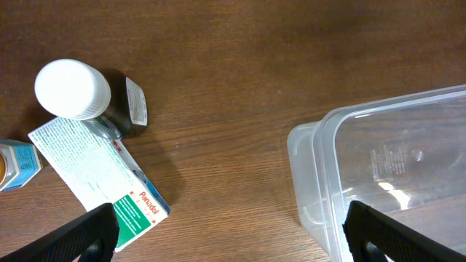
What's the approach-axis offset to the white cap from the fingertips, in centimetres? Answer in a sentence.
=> The forward offset of the white cap from the gripper's fingertips along the gripper's axis is 4.4 centimetres.
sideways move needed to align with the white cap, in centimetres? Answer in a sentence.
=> The off-center distance of the white cap from the gripper centerline is 8.0 centimetres left.
